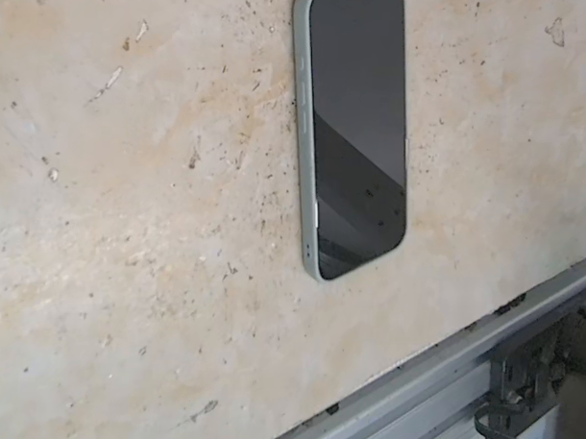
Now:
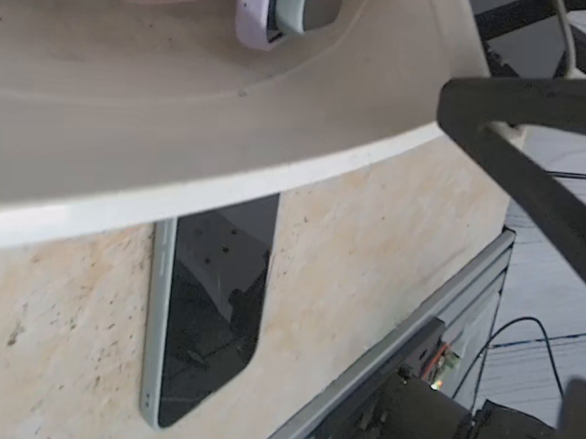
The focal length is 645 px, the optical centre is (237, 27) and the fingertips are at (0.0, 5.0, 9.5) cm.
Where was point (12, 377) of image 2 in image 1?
[194, 196]
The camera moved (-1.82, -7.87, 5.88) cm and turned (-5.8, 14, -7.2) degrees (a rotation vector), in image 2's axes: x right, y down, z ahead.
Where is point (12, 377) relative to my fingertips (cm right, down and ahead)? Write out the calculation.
Match in image 1: (194, 196)
Lens distortion: small
Corrected for the turn = (194, 196) rotated by (5.8, -14, 7.2) degrees = (15, 117)
Shift in y = 117 − 377 = -260 px
Pixels from centre = 117 − 27 = 90 px
Depth = (focal length × move down − pixels from centre × move ahead) / shift = (645 × (-7.87) − 90 × 5.88) / (-260) = (-5076.15 − 529.2) / (-260) = -5605.35 / (-260) = 21.6 cm
Right of the camera ≈ -7.6 cm
Down from the camera ≈ 10.9 cm
From the fingertips = (right, down, depth) − fingertips = (-7.6, 10.9, 21.6) − (0.0, 5.0, 9.5) = (-7.6, 5.9, 12.1) cm
Would the fingertips close on that exact spot? no
